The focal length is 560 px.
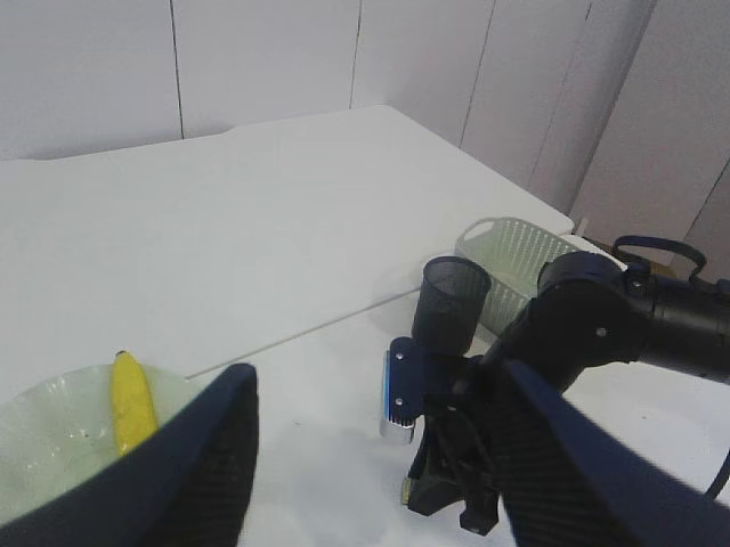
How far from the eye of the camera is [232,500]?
0.328 feet

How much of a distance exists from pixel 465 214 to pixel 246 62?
0.531m

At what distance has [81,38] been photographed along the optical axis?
3.060 ft

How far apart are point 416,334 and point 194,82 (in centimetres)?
68.7

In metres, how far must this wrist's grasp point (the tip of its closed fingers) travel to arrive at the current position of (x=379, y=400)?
0.547

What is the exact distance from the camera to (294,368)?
0.674 metres

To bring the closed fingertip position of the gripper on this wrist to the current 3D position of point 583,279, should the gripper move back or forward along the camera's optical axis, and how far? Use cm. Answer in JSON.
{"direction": "forward", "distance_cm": 26.4}

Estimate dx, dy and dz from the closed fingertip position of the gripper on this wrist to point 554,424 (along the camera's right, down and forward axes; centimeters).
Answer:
(2.8, -0.5, -3.0)

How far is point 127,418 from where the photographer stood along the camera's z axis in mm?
538

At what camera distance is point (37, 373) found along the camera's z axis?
0.627 m

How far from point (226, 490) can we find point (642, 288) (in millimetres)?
365

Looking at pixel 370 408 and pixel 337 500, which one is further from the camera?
pixel 370 408

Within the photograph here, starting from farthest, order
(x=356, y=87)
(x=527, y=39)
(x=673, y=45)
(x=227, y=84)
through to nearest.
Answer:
1. (x=673, y=45)
2. (x=527, y=39)
3. (x=356, y=87)
4. (x=227, y=84)

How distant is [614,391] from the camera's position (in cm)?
70.5

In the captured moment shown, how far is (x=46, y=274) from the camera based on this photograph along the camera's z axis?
2.477 ft

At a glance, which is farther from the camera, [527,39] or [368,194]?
[527,39]

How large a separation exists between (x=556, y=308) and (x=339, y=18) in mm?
966

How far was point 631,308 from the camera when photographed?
38.0cm

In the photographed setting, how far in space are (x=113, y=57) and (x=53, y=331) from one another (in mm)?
529

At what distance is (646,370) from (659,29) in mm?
1350

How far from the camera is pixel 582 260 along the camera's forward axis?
1.358 feet

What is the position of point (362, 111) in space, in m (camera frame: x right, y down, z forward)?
(-0.009, -0.339, 1.318)

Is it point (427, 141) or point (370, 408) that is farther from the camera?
point (427, 141)

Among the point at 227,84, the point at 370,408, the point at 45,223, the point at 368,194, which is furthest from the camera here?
the point at 227,84

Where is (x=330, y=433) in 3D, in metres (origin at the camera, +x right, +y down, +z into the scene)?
(-0.038, 0.192, 0.606)

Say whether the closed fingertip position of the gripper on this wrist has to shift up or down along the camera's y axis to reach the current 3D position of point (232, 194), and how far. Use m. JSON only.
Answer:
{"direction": "up", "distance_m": 0.137}

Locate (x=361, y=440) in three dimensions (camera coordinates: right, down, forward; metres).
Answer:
(-0.005, 0.199, 0.604)
